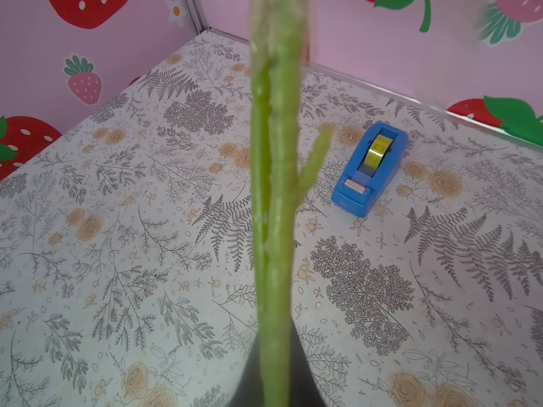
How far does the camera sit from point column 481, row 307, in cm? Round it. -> Point column 481, row 307 appears at a camera distance of 24 cm.
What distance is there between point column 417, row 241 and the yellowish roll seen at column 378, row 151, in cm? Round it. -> The 3D distance between point column 417, row 241 and the yellowish roll seen at column 378, row 151 comes to 12 cm.
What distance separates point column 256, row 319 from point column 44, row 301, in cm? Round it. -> The direct distance between point column 256, row 319 and point column 44, row 301 works out to 29 cm.
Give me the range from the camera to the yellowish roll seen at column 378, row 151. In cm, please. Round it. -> The camera sees the yellowish roll seen at column 378, row 151 at a depth of 28 cm.
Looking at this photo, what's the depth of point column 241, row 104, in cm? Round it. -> The z-distance from the camera to point column 241, row 104 is 45 cm.
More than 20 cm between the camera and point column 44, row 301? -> yes
